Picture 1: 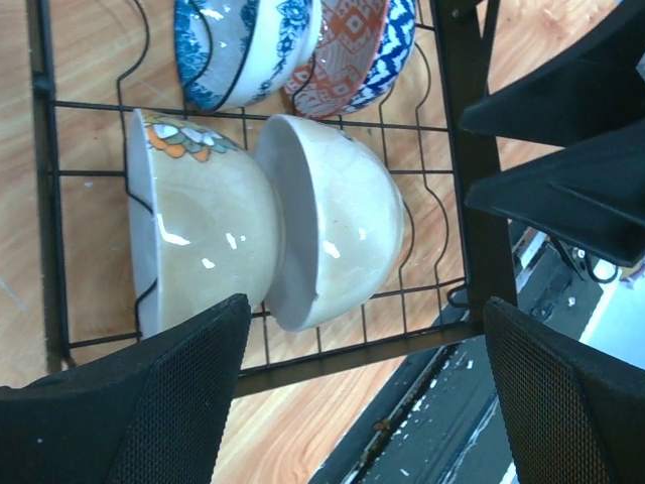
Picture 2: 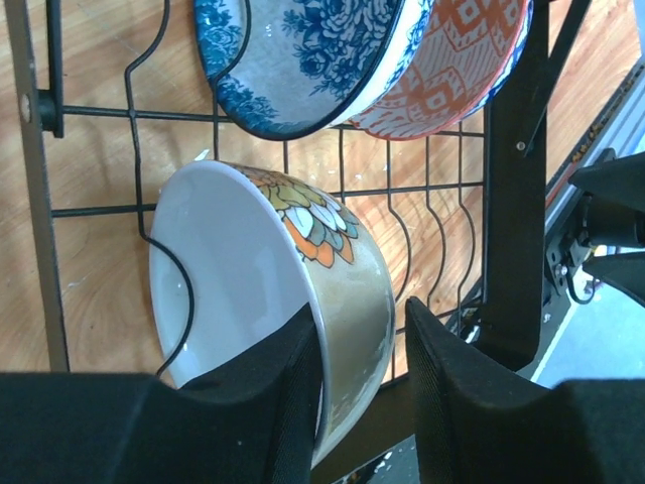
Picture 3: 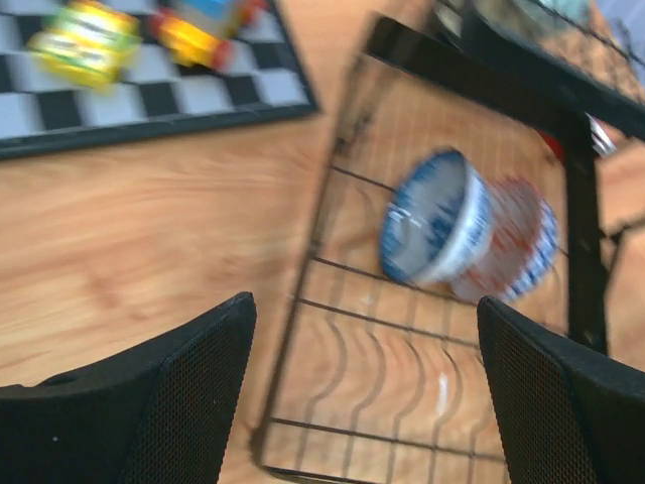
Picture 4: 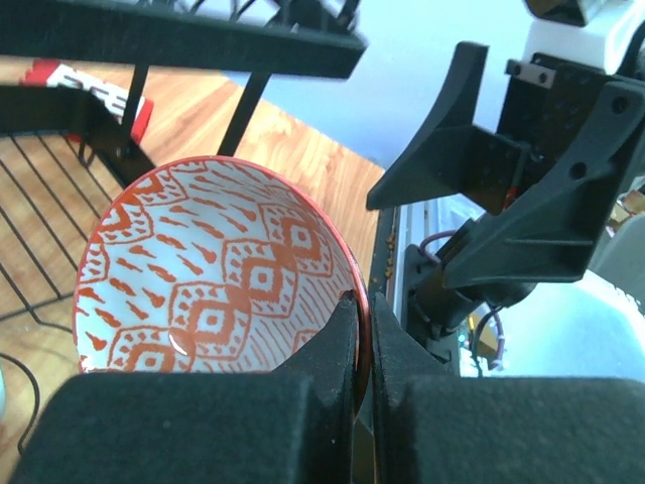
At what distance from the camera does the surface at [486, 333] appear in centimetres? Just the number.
50.4
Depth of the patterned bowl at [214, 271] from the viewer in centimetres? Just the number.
19.3
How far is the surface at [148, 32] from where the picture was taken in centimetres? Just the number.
12.1
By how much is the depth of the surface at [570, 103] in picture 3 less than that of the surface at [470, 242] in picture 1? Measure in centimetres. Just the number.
16.0
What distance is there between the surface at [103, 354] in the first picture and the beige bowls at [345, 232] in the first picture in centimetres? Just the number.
16.3
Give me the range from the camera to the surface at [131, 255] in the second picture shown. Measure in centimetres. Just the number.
20.6
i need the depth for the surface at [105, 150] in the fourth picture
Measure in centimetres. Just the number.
38.0
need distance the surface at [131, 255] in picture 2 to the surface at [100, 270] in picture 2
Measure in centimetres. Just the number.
1.4
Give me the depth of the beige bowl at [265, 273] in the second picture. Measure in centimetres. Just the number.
18.2
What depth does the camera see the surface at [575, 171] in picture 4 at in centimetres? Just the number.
19.9
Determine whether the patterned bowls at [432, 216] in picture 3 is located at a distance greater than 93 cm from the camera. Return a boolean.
false
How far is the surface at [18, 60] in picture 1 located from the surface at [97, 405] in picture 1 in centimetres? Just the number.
26.7
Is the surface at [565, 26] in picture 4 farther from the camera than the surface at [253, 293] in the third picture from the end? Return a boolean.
true
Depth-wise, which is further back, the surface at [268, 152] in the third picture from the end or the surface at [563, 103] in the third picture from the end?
surface at [563, 103] in the third picture from the end
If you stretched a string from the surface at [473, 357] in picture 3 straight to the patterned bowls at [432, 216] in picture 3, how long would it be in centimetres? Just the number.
13.5
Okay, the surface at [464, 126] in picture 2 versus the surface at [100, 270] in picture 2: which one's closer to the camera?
surface at [100, 270] in picture 2
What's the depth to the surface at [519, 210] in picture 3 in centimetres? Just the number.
34.9
